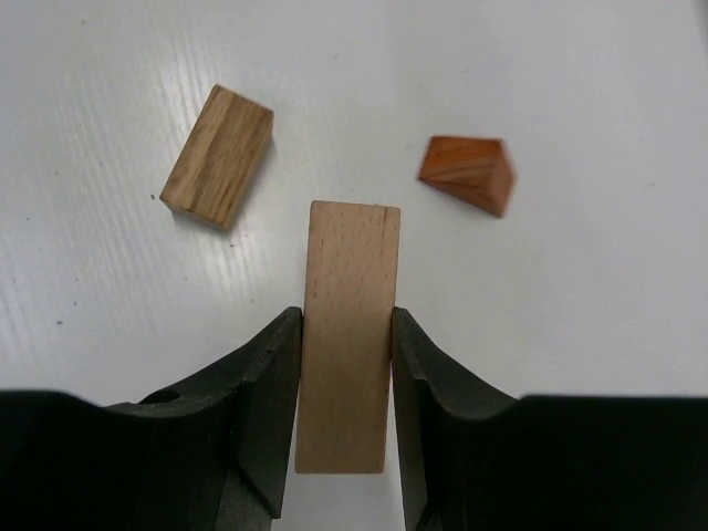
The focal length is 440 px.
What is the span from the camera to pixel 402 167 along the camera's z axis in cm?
24.7

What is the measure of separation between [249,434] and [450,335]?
0.182 m

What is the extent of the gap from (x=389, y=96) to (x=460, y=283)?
115 millimetres

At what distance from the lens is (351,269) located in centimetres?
14.5

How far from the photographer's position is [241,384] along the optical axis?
0.081 m

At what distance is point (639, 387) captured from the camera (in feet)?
0.908

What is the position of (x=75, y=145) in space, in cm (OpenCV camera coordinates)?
(-13.8, -5.6, 20.6)

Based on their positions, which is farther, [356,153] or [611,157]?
[611,157]

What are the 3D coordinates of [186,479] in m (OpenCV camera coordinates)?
(-0.023, 0.029, 0.057)

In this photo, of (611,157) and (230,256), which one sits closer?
(230,256)

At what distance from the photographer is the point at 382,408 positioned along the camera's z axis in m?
0.148

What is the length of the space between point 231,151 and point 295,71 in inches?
2.79

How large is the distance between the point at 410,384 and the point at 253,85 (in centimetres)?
19.7

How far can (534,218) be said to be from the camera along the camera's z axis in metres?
0.267

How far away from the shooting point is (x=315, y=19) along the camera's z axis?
9.49 inches

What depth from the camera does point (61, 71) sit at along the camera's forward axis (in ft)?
0.678

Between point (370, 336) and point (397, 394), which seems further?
point (370, 336)

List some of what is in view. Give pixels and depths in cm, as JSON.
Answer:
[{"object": "reddish wedge", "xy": [470, 173], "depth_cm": 23.4}, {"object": "striped brown block", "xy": [218, 155], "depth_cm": 19.4}, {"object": "light-tan block", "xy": [352, 278], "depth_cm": 14.5}]
